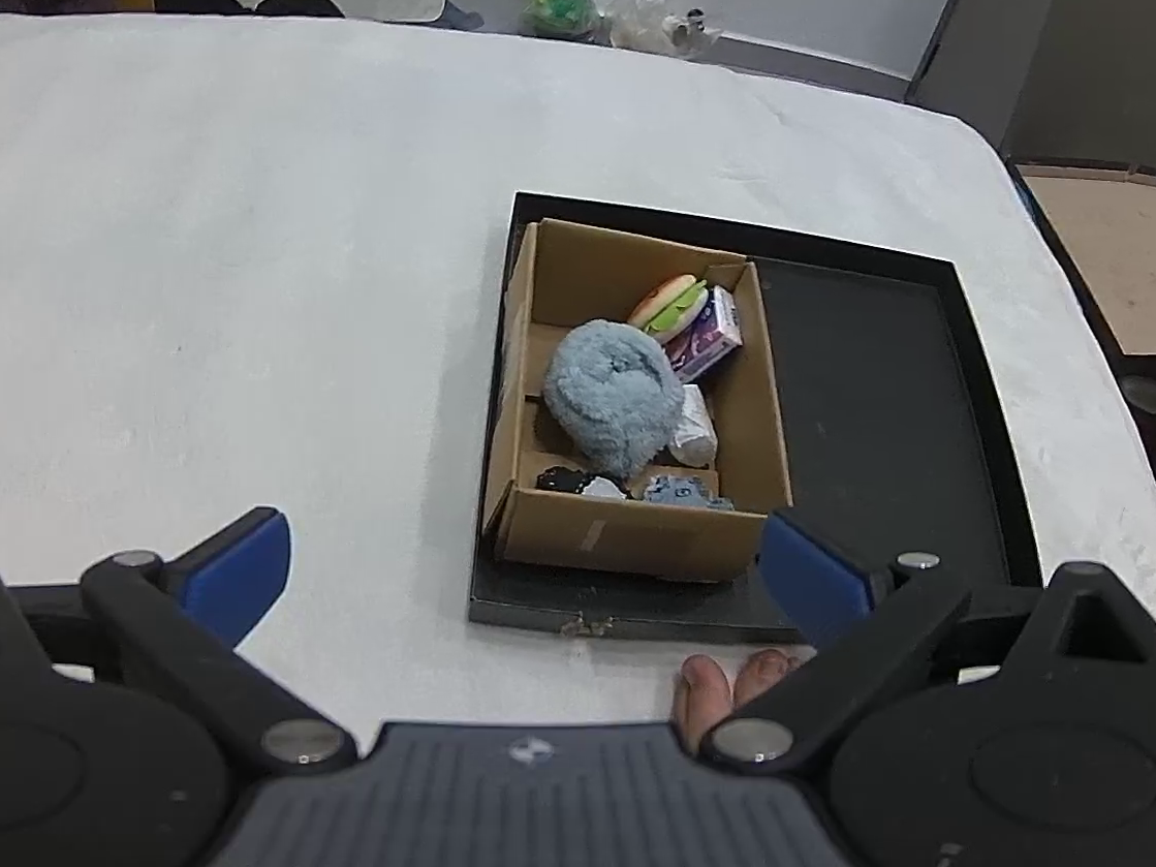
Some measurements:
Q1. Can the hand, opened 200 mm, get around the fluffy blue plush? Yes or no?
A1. Yes.

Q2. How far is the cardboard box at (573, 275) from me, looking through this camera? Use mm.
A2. Approx. 516 mm.

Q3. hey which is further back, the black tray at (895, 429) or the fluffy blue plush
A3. The black tray.

